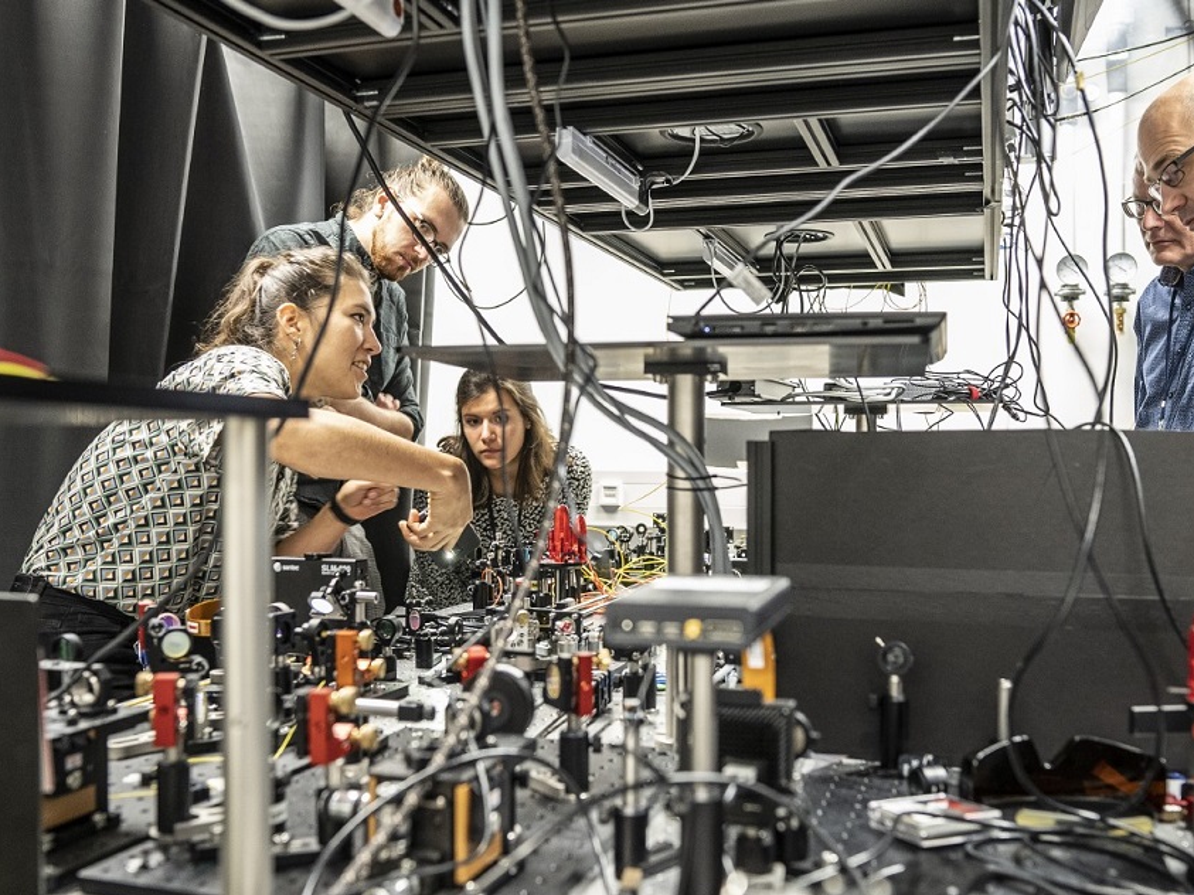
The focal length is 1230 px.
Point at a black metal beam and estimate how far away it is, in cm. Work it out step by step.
Pixel: (703, 68)
Endpoints: (272, 46), (975, 51)
Size in the image = sqrt((975 - 272)**2 + (51 - 46)**2) = 703 px
Actual size ~ 111.1 cm
Depth = focal length * actual size / size in the image = 1230 * 111.1 / 703 = 194.4 cm
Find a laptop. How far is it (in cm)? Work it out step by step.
Pixel: (802, 323)
Endpoints: (669, 326), (944, 317)
Size in the image = sqrt((944 - 669)**2 + (326 - 317)**2) = 275 px
Actual size ~ 35.6 cm
Depth = focal length * actual size / size in the image = 1230 * 35.6 / 275 = 159.2 cm
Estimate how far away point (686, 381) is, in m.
1.799
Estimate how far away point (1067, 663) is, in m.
1.718
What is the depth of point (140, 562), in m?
2.443
